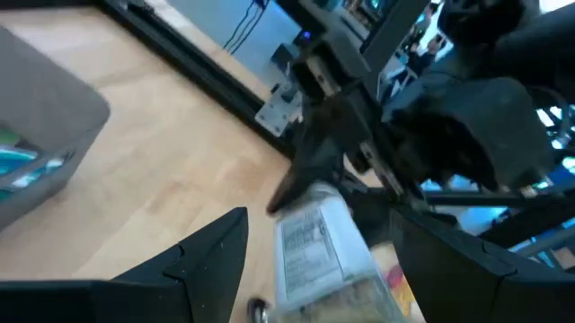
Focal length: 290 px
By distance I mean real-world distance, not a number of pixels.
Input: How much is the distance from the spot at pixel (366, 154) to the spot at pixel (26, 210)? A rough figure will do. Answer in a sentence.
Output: That's roughly 244mm.
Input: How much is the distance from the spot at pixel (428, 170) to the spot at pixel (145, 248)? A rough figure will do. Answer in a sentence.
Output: That's roughly 229mm.
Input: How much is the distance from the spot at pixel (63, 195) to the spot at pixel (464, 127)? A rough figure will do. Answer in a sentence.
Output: That's roughly 287mm.
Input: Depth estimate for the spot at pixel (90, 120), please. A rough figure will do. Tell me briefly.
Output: 216mm from the camera.
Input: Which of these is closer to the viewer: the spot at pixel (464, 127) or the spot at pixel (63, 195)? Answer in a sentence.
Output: The spot at pixel (464, 127) is nearer the lens.
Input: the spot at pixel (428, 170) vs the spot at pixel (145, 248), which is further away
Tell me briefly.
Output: the spot at pixel (145, 248)
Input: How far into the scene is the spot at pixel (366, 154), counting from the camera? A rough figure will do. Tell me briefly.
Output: Roughly 201mm.
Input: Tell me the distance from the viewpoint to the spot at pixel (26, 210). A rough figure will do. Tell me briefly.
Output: Looks like 205mm.
